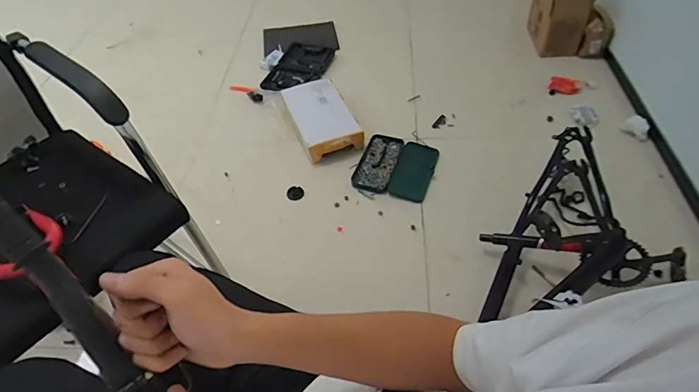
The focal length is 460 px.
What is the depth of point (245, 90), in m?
1.824
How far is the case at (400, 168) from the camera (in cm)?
153.6
